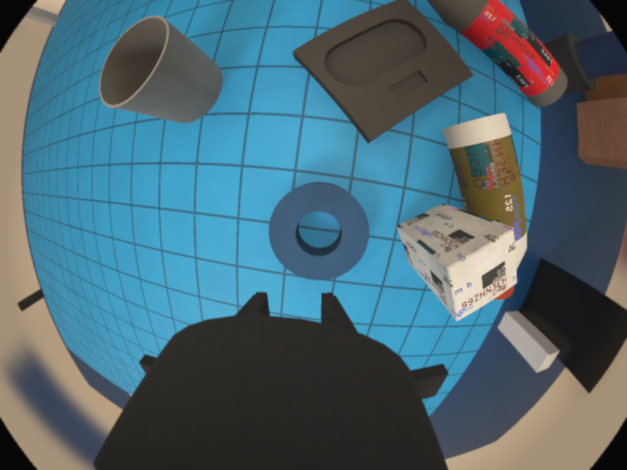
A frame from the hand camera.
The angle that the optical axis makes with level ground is 74°.
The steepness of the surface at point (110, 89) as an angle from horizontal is 90°.
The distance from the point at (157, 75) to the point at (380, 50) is 15.4 centimetres.
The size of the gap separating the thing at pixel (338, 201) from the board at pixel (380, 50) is 3.9 centimetres.
